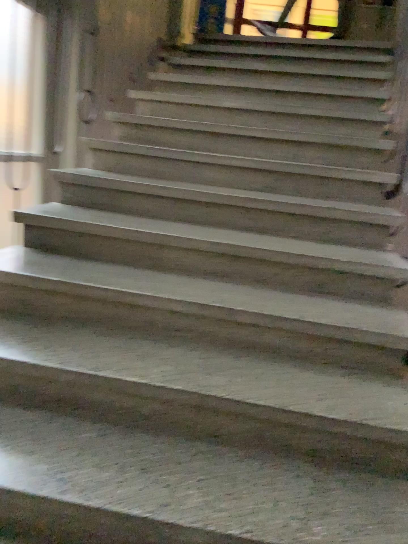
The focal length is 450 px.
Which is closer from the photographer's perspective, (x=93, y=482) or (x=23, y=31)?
(x=93, y=482)

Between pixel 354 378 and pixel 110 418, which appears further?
pixel 354 378

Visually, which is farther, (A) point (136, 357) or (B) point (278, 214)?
(B) point (278, 214)

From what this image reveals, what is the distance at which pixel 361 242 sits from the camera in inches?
78.3

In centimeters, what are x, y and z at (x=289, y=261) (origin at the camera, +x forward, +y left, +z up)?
(177, -34, 2)

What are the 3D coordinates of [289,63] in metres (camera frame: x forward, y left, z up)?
(3.41, -0.65, 1.53)

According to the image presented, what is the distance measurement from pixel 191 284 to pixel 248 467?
2.28ft

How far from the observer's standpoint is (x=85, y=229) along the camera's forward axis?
187 cm

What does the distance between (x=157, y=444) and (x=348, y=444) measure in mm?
538

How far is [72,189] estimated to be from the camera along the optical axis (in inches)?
86.1

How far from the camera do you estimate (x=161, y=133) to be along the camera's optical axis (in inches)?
104

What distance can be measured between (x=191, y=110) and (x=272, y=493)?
91.1 inches

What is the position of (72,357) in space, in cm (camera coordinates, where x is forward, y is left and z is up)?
(138, 40, -28)

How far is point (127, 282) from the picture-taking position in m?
1.64

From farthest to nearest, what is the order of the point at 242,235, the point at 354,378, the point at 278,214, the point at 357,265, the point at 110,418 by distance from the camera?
the point at 278,214 > the point at 242,235 > the point at 357,265 > the point at 354,378 > the point at 110,418

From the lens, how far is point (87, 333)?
1.55 metres

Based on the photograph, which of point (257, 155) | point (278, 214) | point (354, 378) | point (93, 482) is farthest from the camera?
point (257, 155)

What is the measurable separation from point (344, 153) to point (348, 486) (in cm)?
178

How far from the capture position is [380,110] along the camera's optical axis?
2.71 m

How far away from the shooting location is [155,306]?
1.56 m

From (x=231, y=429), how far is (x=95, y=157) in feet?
5.60

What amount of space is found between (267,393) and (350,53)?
307 cm

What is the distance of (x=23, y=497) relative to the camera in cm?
105
